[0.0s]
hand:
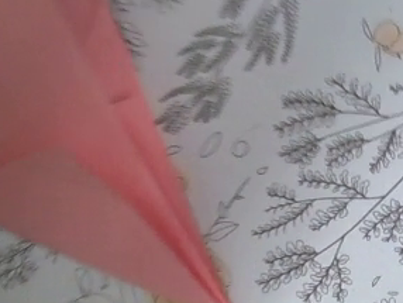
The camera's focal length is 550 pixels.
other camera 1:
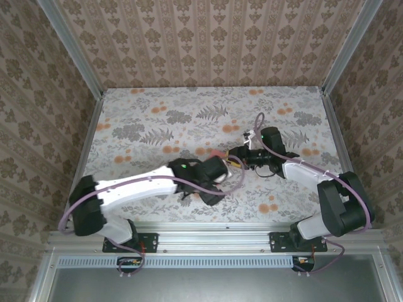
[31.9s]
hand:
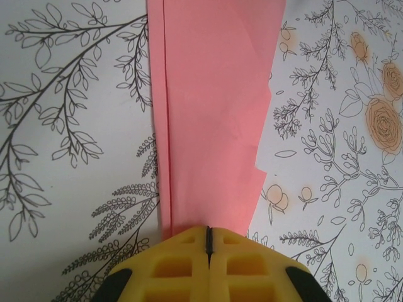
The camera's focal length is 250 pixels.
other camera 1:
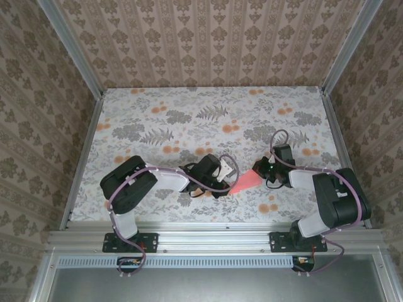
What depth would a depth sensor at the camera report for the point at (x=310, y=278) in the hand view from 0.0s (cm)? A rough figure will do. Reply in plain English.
Its depth is about 20 cm.
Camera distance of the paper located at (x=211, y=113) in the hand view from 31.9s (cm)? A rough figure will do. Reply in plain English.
That's 10 cm.
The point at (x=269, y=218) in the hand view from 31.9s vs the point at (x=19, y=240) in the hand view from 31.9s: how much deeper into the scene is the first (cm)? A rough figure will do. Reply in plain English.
About 4 cm further away.
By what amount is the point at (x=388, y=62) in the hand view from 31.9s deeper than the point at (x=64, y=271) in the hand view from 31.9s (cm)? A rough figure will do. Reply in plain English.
10 cm behind.
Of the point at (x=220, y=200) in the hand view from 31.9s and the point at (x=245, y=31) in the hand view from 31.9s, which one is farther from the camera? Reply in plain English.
The point at (x=245, y=31) in the hand view from 31.9s, it's more distant.
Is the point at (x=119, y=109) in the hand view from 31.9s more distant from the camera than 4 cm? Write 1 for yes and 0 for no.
1
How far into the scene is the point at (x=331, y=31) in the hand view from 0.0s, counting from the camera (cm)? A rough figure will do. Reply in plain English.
That's 21 cm.
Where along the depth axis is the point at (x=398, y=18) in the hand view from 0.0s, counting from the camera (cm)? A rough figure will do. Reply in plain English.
That's 21 cm.
